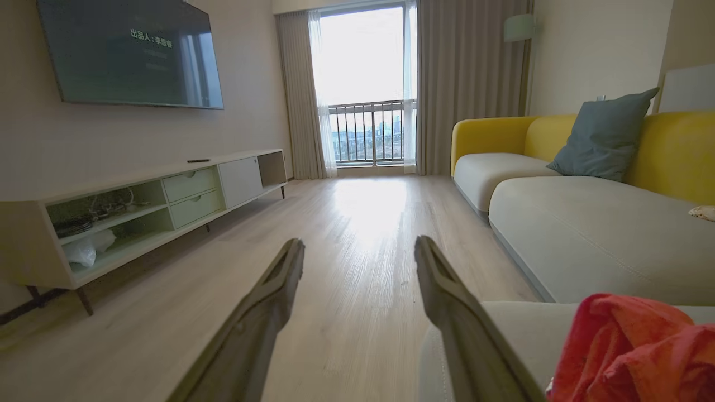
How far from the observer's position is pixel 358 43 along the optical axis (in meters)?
3.390

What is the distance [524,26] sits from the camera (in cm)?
279.7

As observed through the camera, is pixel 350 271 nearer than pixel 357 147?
Yes

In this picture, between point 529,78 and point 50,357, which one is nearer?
point 50,357

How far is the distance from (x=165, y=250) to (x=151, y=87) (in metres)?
0.972

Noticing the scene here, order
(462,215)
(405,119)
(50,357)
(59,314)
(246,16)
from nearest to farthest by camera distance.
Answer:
(50,357)
(59,314)
(462,215)
(246,16)
(405,119)

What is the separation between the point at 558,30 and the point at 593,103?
1550mm

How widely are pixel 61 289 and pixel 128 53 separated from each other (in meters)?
1.244

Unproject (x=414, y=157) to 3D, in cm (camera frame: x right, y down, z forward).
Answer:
(73.7, -55.0, 354.0)

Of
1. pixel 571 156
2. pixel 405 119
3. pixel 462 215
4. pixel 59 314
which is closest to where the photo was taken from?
pixel 59 314

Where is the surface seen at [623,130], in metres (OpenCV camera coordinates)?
(1.197, -0.319, 1.211)

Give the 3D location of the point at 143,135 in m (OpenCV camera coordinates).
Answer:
(-1.267, -0.391, 1.623)

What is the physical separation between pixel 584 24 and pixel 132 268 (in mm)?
3484

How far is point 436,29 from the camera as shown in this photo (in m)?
3.108

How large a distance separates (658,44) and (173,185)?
272.5 centimetres

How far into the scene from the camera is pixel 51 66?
1168 mm

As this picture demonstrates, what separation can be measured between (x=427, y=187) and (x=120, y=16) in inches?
99.70

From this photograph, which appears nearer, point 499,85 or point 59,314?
point 59,314

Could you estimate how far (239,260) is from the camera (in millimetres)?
1501

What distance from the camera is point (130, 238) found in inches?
55.13

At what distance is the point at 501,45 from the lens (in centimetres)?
302.8

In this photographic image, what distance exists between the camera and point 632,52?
161.2 cm

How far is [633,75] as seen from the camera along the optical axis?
1.610 m
